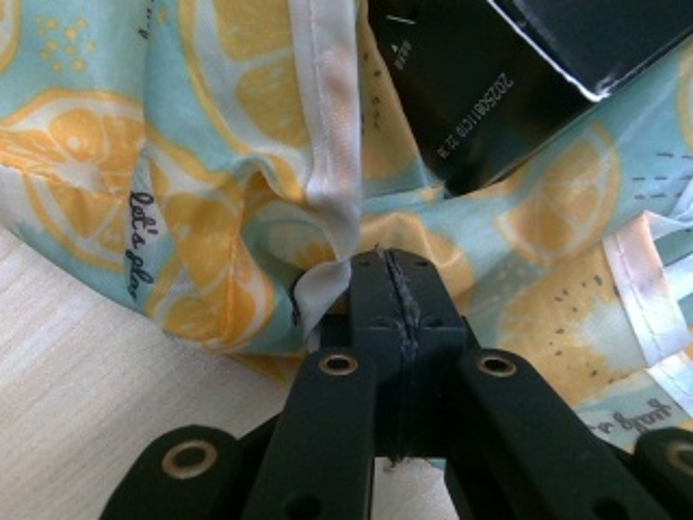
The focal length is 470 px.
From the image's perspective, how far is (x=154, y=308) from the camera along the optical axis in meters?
0.103

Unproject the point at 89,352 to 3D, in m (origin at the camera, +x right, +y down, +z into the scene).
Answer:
(-0.060, 0.021, 0.109)

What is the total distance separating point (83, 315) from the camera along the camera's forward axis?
0.110 m

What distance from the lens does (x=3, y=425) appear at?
0.343ft

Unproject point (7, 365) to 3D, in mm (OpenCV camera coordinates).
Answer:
(-78, 24, 107)

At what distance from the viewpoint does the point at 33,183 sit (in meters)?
0.097

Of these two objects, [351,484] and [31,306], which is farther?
[31,306]

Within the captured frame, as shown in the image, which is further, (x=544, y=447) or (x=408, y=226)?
(x=408, y=226)

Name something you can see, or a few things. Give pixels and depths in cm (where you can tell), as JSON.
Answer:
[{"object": "dark box", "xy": [471, 98]}, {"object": "fruit-print bag", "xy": [159, 196], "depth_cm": 9.9}]

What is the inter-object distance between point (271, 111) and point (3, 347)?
3.23 inches

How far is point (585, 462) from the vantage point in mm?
53

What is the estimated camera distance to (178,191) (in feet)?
0.324

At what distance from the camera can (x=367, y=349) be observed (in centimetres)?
7.8

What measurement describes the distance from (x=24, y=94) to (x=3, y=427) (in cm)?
7.6

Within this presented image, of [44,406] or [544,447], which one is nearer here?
[544,447]

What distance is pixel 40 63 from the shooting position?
0.351 ft

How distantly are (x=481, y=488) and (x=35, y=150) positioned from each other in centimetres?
11.0
